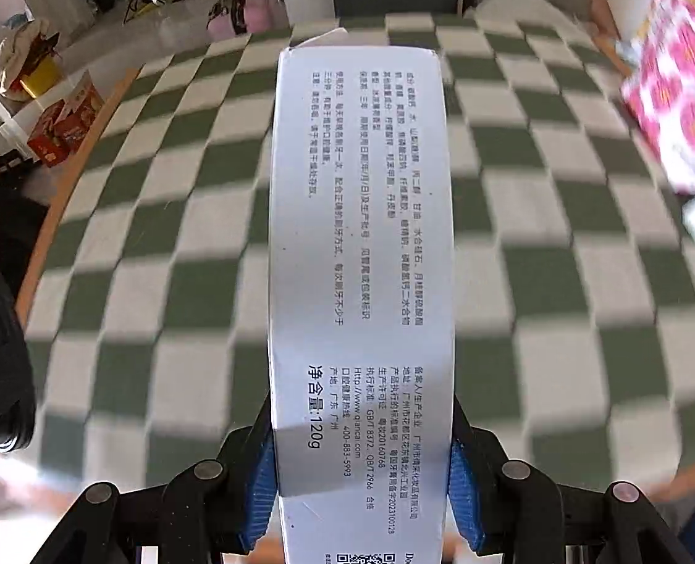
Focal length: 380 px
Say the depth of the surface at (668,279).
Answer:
0.268 m
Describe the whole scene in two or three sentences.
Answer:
A gripper with black and blue jaws holds a long white box printed with Chinese text above a green and off-white checkered surface. A pink and white patterned item is at the right edge, and various items, including some reddish packaging, are in the background on the left.
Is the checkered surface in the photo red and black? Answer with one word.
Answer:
No
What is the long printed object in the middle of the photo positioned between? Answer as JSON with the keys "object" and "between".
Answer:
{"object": "white box", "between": "gripper jaws"}
